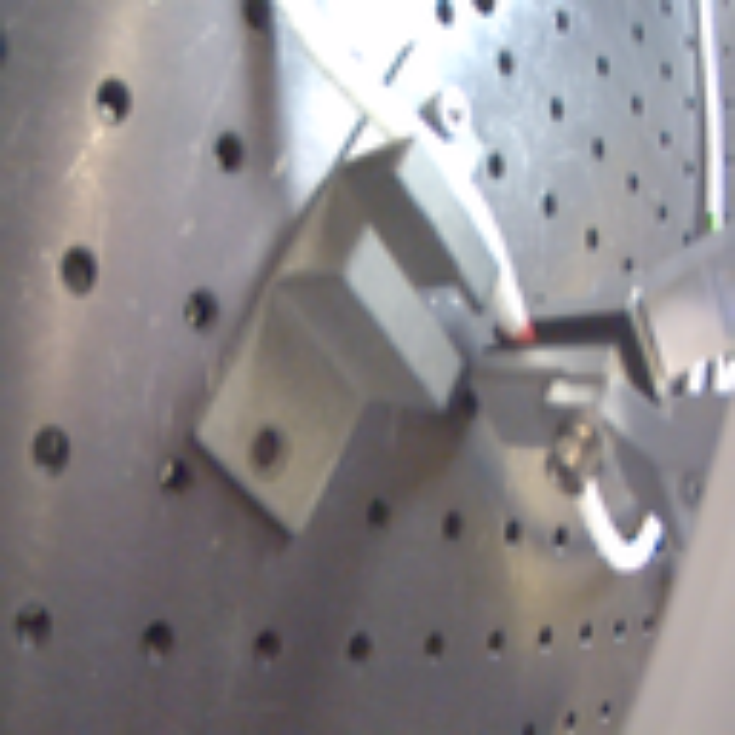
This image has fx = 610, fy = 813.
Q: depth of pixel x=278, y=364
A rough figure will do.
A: 0.12 m
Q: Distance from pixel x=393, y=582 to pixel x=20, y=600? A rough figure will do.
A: 0.08 m
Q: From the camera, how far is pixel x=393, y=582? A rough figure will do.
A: 0.14 m
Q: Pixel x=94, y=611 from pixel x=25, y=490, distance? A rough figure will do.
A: 0.02 m
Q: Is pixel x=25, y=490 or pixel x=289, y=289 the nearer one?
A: pixel x=25, y=490
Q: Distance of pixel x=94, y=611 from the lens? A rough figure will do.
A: 0.10 m
